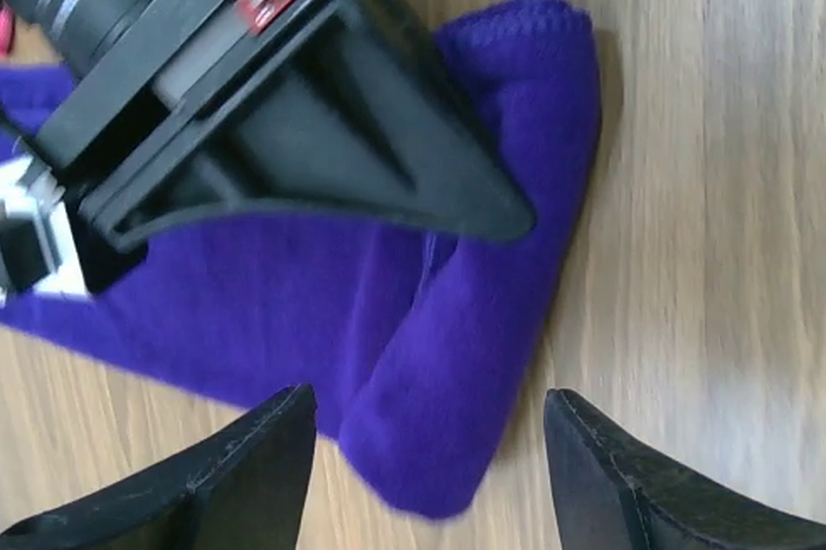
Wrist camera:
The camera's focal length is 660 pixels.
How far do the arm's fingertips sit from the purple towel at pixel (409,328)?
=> approximately 2.8 inches
